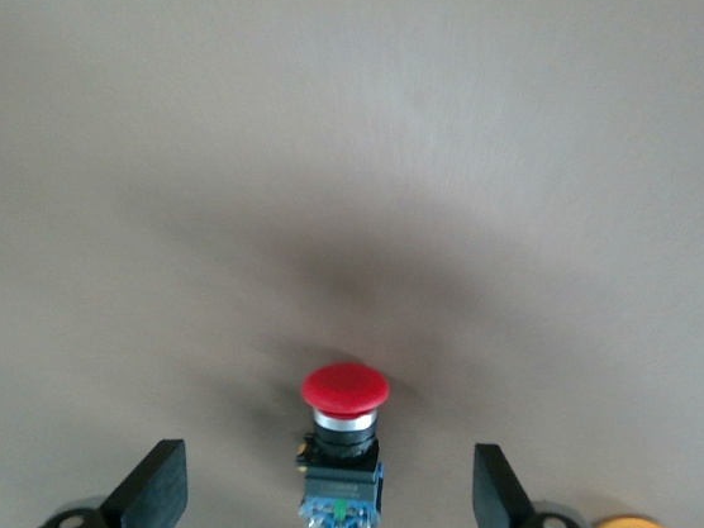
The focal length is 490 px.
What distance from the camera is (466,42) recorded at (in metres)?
0.205

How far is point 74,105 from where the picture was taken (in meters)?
0.228

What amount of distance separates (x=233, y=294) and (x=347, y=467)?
9.6cm

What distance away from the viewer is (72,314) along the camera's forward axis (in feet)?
0.809

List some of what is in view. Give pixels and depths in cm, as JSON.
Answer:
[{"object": "red-capped button", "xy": [345, 452], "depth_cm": 21.4}]

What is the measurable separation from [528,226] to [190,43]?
0.168 m

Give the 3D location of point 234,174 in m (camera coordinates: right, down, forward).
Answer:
(-0.053, -0.041, 0.225)

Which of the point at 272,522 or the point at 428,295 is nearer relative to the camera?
the point at 428,295

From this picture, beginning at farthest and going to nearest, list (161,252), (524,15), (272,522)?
(272,522)
(161,252)
(524,15)

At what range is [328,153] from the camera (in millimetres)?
219

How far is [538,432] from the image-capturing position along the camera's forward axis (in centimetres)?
23.1

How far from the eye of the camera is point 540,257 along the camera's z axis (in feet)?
0.711

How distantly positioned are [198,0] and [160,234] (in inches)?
4.11

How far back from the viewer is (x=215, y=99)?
22.0 cm

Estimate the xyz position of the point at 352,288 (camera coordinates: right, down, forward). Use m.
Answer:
(0.000, 0.011, 0.229)

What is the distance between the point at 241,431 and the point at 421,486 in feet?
0.314

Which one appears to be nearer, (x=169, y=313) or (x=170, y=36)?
(x=170, y=36)

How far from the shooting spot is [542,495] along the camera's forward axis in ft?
0.777
